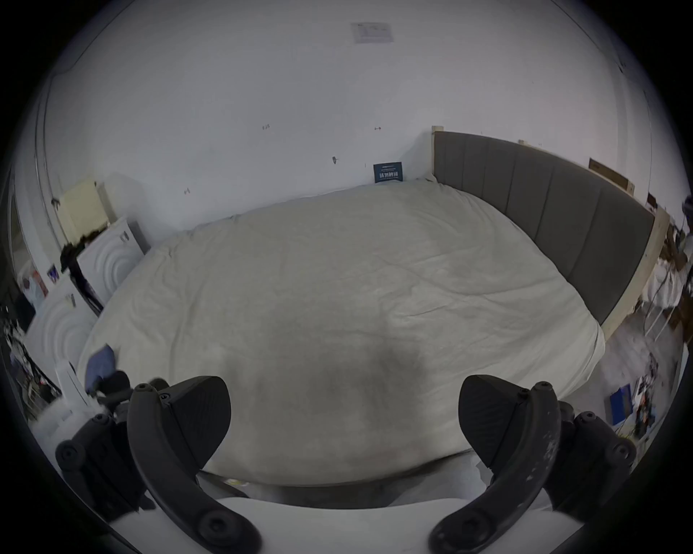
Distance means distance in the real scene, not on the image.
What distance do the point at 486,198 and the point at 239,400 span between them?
0.987 meters

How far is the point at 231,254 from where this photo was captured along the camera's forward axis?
2.271 feet

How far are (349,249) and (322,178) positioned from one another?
2.442 feet

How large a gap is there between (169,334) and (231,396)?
0.306m

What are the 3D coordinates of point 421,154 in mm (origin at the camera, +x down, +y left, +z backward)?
(-762, -462, -1068)

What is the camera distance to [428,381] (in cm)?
29.0

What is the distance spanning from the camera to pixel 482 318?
0.352m

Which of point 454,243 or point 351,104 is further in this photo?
point 351,104

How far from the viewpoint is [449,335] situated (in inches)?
13.50

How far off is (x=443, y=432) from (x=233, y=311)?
0.510 m

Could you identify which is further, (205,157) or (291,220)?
(205,157)

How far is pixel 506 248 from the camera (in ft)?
1.545

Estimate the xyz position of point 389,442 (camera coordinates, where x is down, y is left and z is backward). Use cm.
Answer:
(23.8, -6.1, -22.9)

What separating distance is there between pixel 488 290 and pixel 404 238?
28.8cm

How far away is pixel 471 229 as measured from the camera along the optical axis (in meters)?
0.572

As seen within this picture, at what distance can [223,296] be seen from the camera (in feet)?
1.675

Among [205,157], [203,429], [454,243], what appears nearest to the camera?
[203,429]

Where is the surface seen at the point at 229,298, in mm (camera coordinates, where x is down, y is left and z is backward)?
(58, 319, -500)

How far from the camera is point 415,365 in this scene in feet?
1.035

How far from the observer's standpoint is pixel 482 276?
0.427 metres

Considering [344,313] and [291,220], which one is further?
[291,220]

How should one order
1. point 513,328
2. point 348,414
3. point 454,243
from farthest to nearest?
1. point 454,243
2. point 513,328
3. point 348,414

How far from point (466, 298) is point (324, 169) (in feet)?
3.424
